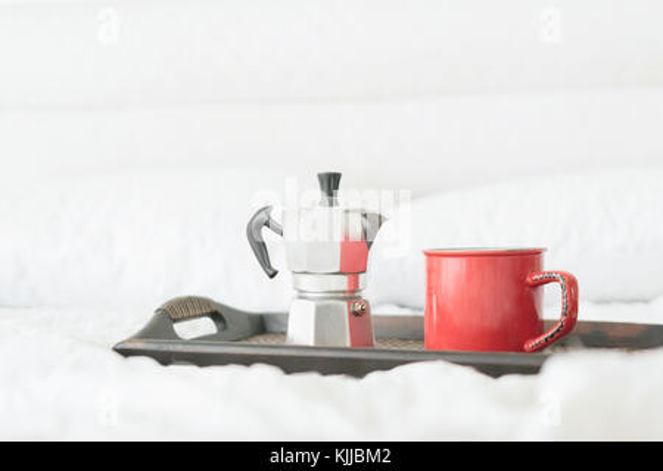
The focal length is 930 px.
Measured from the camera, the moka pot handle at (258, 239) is seventy-nine centimetres away.
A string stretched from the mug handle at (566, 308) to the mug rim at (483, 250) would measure eight centimetres.
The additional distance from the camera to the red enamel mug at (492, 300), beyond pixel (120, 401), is twelve centimetres.
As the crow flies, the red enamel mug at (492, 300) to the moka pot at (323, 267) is fourteen centimetres.
